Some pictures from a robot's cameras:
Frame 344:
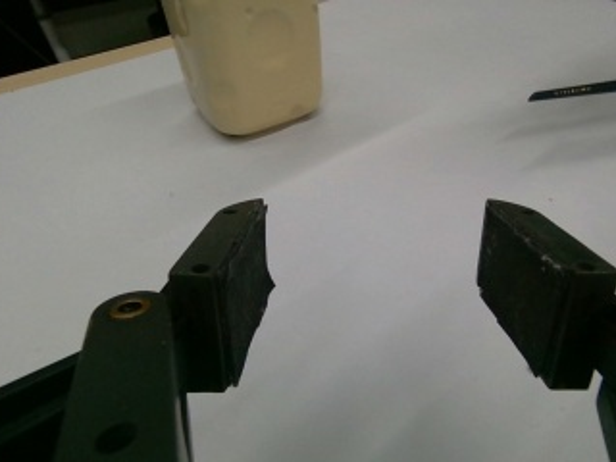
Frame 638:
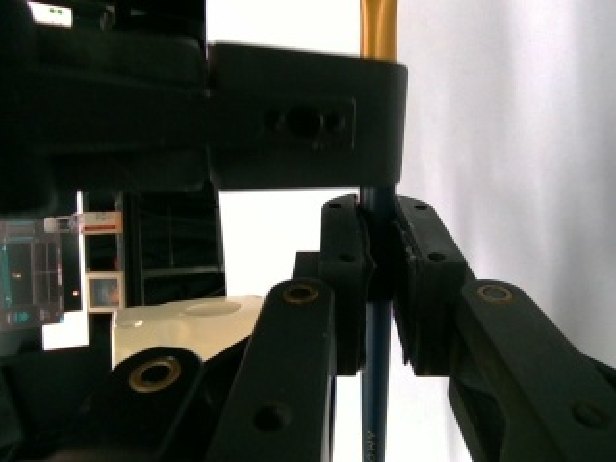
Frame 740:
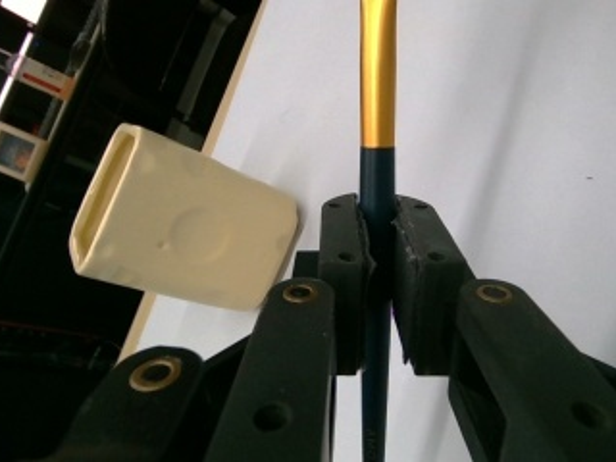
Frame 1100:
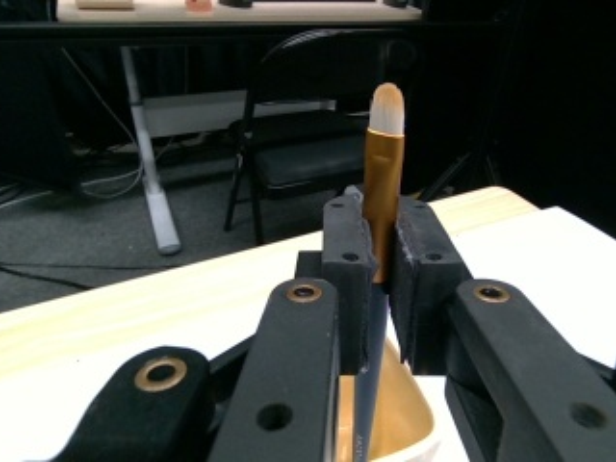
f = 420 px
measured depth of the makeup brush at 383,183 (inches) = 3.8
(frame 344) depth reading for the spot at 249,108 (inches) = 10.7
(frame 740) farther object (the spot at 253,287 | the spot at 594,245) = spot at 253,287
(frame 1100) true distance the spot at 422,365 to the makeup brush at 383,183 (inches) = 1.6
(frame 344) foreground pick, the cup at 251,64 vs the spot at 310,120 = cup at 251,64
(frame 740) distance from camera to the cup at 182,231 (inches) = 9.0
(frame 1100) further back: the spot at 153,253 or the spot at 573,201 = spot at 153,253
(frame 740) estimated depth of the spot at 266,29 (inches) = 17.4
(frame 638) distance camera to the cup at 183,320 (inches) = 10.4
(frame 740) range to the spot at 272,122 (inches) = 14.2
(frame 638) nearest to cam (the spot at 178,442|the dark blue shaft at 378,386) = spot at 178,442
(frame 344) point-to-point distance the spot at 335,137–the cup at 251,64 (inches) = 2.8
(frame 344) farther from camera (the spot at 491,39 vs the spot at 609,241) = spot at 491,39
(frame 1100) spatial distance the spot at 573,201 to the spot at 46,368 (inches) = 48.0
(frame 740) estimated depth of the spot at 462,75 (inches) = 8.1
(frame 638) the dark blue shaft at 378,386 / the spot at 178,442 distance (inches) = 2.3
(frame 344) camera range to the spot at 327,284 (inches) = 7.7
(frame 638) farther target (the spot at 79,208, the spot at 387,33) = spot at 79,208
